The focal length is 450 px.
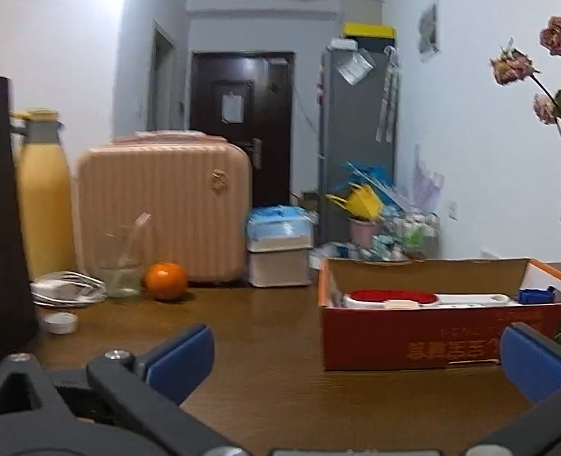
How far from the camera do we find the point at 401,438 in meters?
0.325

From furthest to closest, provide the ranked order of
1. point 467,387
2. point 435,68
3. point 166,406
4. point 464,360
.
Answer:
point 435,68 > point 464,360 > point 467,387 > point 166,406

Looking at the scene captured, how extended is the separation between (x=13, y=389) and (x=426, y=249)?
7.921 ft

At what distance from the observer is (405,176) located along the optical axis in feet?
9.812

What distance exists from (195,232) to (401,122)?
8.787ft

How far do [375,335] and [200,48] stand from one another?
4.964 meters

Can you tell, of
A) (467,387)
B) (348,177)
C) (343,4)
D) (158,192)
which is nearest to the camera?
(467,387)

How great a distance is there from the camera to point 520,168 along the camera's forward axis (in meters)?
1.434

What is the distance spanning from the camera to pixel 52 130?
76.3cm

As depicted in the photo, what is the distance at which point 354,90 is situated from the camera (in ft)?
10.498

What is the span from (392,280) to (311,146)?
4422mm

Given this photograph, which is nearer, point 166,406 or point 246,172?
point 166,406

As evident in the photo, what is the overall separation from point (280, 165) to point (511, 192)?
3654 mm

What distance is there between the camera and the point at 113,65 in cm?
270.1

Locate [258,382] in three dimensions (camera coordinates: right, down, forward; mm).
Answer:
(-26, 152, 431)

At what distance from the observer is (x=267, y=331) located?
1.851 feet

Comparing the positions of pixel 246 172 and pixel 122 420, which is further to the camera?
pixel 246 172

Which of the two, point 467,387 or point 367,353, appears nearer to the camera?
point 467,387

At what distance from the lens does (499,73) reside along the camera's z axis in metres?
0.635

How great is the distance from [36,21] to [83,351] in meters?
3.083

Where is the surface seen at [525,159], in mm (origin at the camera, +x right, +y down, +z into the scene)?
(842, -240, 1385)

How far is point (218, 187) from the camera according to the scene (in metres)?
0.724

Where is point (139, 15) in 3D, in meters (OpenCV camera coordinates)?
(-1.129, -1.582, 3.058)
